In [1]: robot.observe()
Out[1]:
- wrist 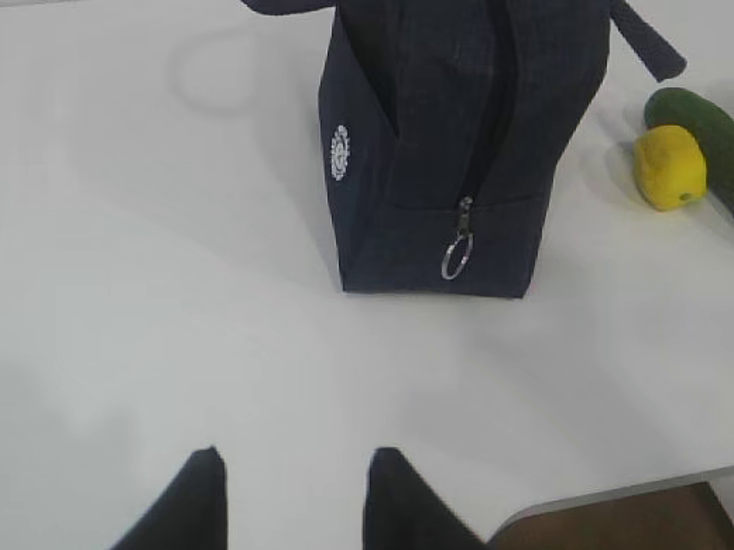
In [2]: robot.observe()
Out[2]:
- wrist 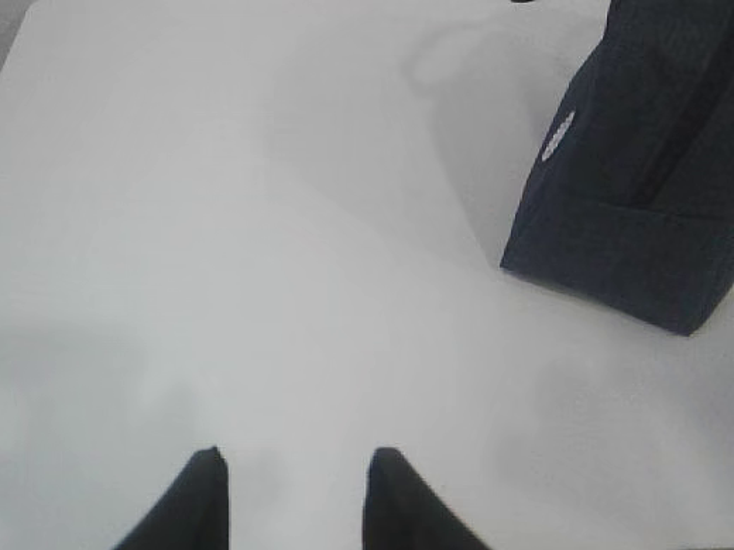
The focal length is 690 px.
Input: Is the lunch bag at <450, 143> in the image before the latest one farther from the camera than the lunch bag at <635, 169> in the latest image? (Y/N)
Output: Y
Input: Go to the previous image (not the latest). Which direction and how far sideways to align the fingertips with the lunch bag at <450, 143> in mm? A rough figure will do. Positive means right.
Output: 86
